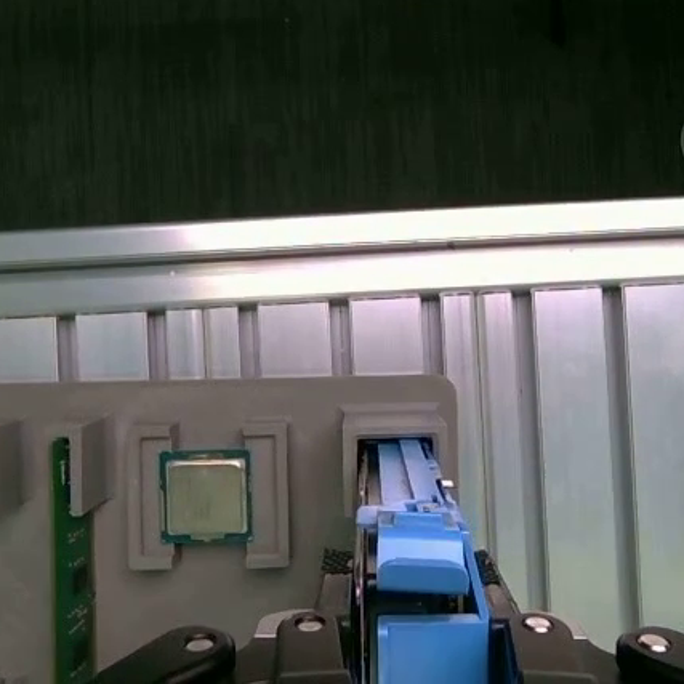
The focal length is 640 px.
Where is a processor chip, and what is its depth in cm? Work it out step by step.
Location: (207, 497)
Endpoints: (204, 451), (206, 542)
Apparent size = √((206 − 204)² + (542 − 451)²) = 91 px
Physical size ≈ 3.6 cm
Distance from the camera = focal length × physical size / apparent size = 640 × 3.6 / 91 = 25.3 cm
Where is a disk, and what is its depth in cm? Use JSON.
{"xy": [415, 555], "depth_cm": 12.5}
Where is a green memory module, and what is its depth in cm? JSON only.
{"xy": [69, 555], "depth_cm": 24.7}
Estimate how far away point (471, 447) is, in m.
0.273
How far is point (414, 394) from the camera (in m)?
0.266
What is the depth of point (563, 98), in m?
1.104
